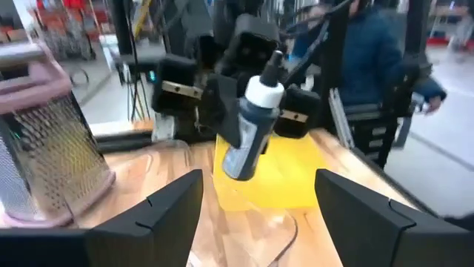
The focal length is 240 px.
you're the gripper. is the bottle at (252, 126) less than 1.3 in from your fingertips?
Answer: no
